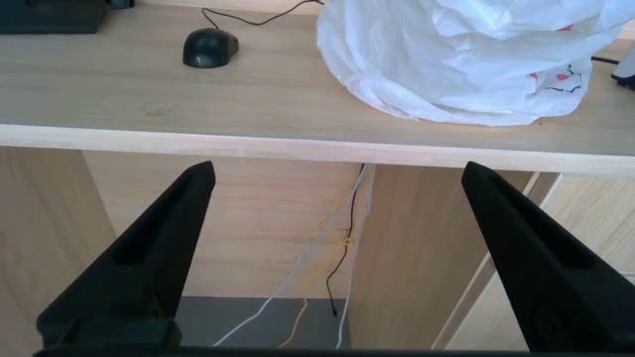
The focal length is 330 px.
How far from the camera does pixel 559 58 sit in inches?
8.46

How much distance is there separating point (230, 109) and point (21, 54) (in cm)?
25.3

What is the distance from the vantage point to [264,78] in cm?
31.2

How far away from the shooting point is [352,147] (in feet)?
0.767

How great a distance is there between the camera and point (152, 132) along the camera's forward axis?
0.740 ft

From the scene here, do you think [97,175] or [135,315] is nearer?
[135,315]

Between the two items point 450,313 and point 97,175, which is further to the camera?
point 97,175

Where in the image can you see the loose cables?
(347, 242)

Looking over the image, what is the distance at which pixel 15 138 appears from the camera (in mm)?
226

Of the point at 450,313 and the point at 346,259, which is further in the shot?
the point at 346,259

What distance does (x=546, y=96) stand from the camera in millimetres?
252

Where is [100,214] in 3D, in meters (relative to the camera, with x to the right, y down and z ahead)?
(-0.510, 0.074, 0.759)

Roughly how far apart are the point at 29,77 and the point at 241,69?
0.611 ft

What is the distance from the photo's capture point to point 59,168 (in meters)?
0.619

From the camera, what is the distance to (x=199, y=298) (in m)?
1.035

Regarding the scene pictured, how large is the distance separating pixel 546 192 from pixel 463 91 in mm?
117

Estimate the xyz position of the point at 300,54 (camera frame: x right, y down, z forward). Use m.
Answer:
(-0.018, -0.151, 0.376)

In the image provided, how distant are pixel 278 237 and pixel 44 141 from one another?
2.240 feet
